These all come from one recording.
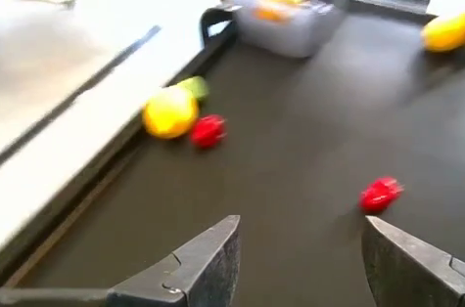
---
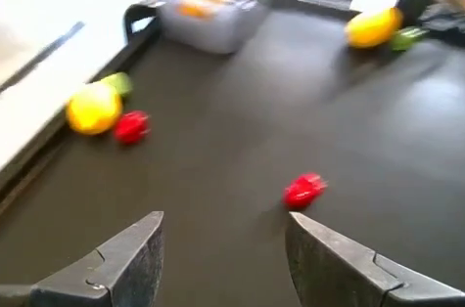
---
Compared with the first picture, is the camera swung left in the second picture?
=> No
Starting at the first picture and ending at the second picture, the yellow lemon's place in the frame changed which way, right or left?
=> Left
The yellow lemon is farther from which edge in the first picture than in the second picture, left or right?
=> Left
